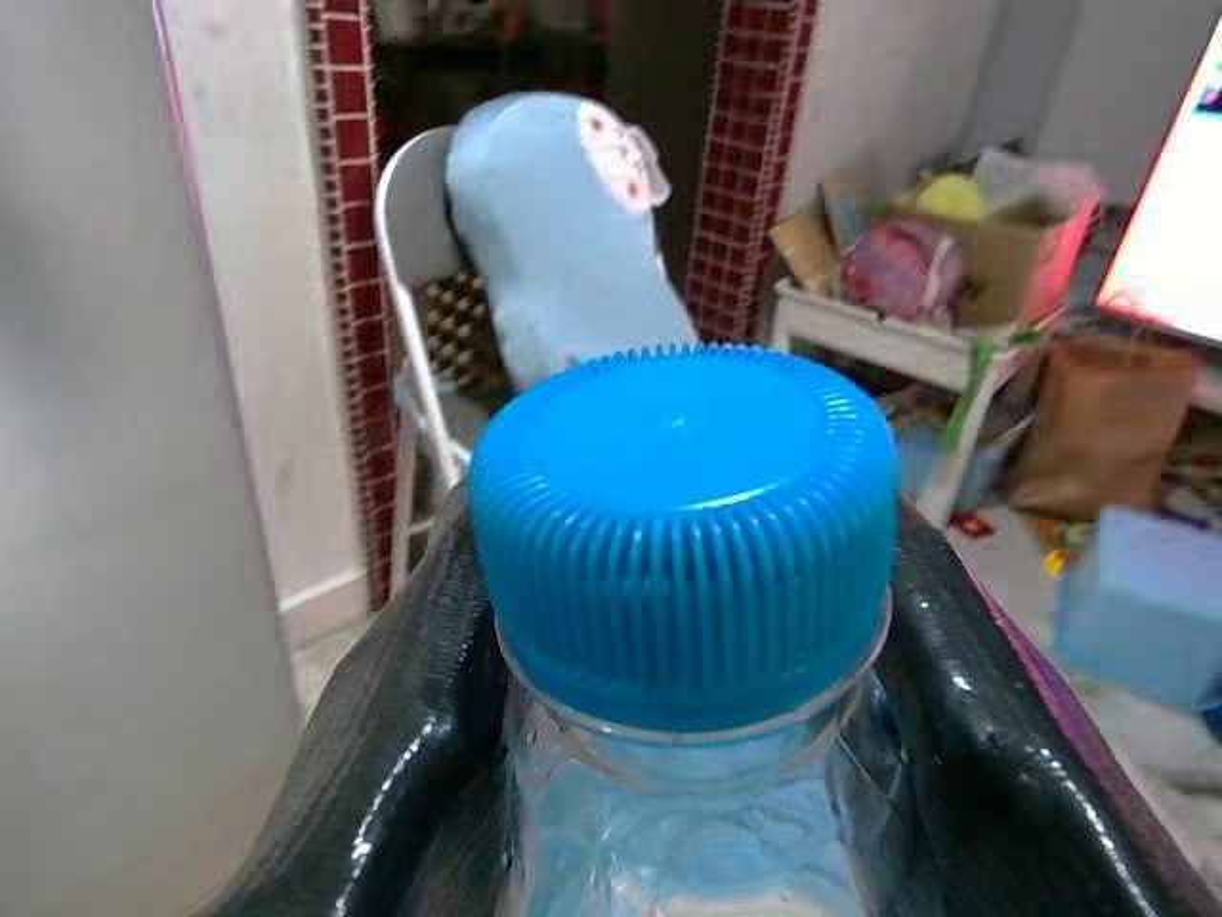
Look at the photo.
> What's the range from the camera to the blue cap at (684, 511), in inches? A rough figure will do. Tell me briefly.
Depth: 2 inches.
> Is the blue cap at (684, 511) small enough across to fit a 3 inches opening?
yes
